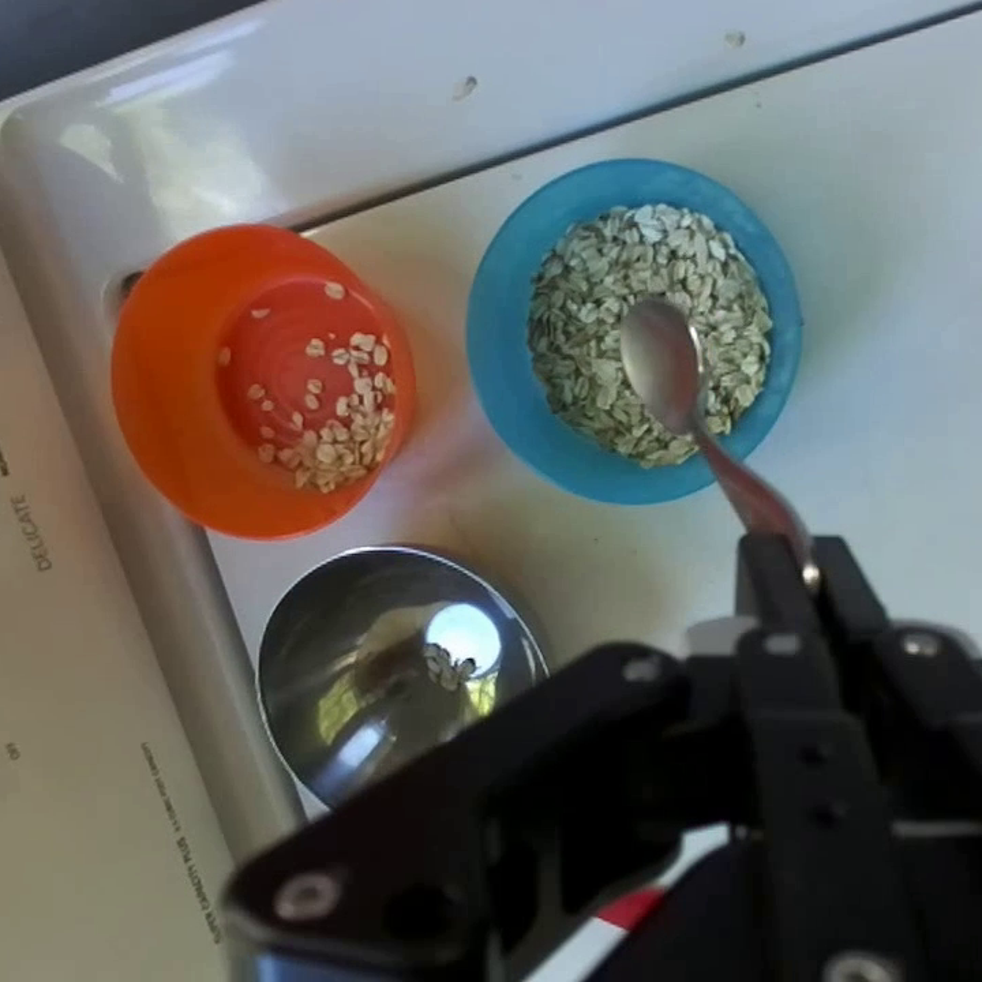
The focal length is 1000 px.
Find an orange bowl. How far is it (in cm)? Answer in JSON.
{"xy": [177, 353], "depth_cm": 41.0}
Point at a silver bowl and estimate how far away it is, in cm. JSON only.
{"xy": [314, 656], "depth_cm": 38.8}
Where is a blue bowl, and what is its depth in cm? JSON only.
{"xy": [498, 334], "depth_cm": 36.9}
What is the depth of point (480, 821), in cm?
9.4
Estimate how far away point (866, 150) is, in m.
0.368
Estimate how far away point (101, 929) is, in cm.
40.8
